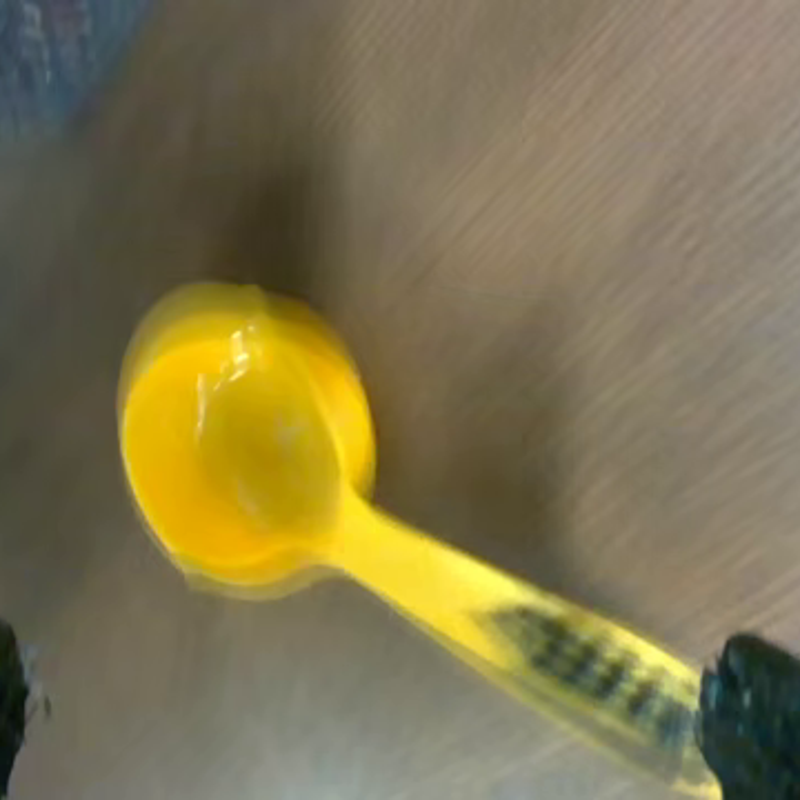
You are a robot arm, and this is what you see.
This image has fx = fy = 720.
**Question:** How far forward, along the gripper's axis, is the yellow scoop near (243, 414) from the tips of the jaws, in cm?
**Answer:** 9.9

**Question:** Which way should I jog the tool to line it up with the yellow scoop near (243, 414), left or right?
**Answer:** left

